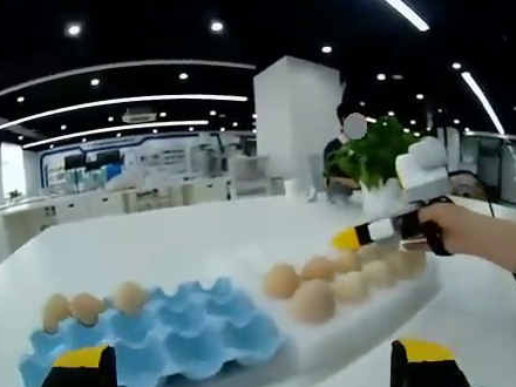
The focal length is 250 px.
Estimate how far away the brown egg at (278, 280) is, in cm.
27.0
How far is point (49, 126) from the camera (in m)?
4.43
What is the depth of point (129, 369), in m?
0.16
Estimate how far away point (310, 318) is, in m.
0.21
